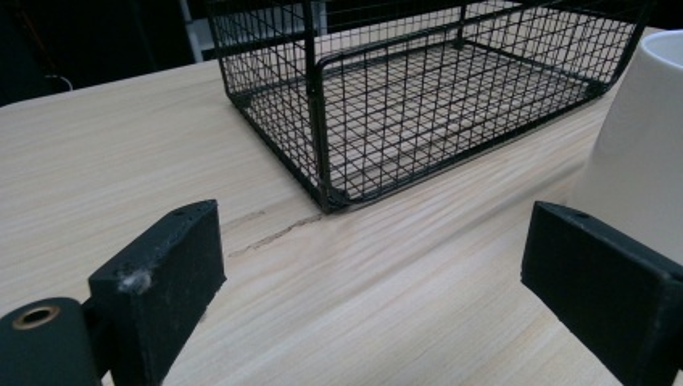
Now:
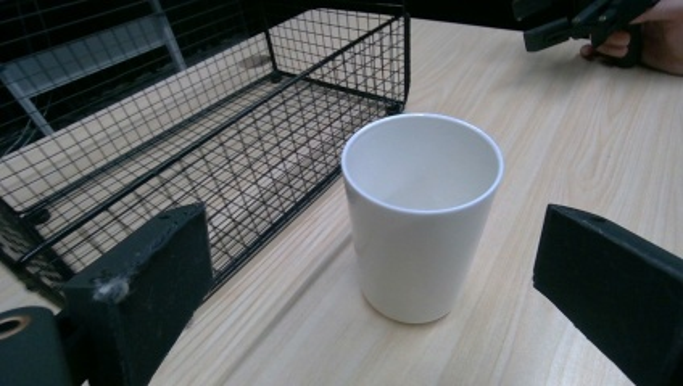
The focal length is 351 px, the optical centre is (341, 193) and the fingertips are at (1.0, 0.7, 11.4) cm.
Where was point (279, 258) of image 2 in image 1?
[464, 182]
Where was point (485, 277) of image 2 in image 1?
out of view
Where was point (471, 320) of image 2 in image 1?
out of view
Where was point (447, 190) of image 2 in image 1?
out of view
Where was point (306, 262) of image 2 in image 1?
[496, 192]
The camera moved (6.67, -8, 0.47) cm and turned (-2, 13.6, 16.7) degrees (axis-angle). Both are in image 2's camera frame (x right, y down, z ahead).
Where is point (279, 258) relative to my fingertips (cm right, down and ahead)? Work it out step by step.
Same point in image 1: (464, 182)
Lens distortion: small
Corrected for the turn = (464, 182) rotated by (2, -13.6, -16.7) degrees = (368, 149)
Disparity in y = 149 - 258 = -109 px
Pixels from centre = 149 - 193 = -44 px
Depth = (focal length · move down - pixels from centre · move ahead) / disparity = (351 · (-8) - (-44) · 0.47) / (-109) = (-2808 - (-20.68)) / (-109) = -2787.32 / (-109) = 25.6 cm
Right of the camera = (x - centre x) · depth / focal length = (279 - 341) · 25.6 / 351 = -4.5 cm
Down from the camera = (y - centre y) · depth / focal length = (258 - 193) · 25.6 / 351 = 4.7 cm
From the fingertips = (right, down, depth) - fingertips = (-4.5, 4.7, 25.6) - (1.0, 0.7, 11.4) = (-5.5, 4.0, 14.2) cm
If I closed now, would that point be between the fingertips? no
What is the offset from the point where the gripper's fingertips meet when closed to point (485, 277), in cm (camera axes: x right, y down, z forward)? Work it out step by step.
Same point in image 1: out of view, so can't triangulate
Depth ≈ 22.4 cm
Right of the camera = (x - centre x) · depth / focal length = (485 - 341) · 22.4 / 351 = 9.2 cm
Down from the camera = (y - centre y) · depth / focal length = (277 - 193) · 22.4 / 351 = 5.4 cm
From the fingertips = (right, down, depth) - fingertips = (9.2, 5.4, 22.4) - (1.0, 0.7, 11.4) = (8.2, 4.7, 11.0) cm
If I closed now, would that point be between the fingertips? no
